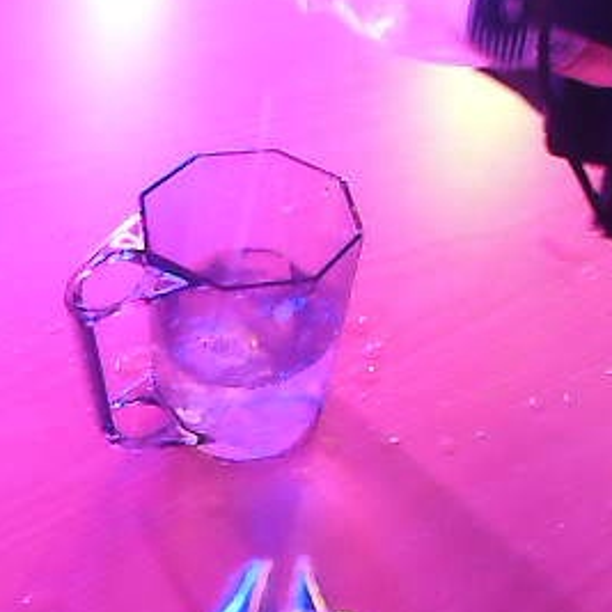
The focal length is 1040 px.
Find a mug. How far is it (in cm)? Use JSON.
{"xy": [228, 326], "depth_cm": 36.3}
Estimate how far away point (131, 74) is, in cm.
63.3
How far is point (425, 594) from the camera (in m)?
0.38
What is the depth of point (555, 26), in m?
0.35
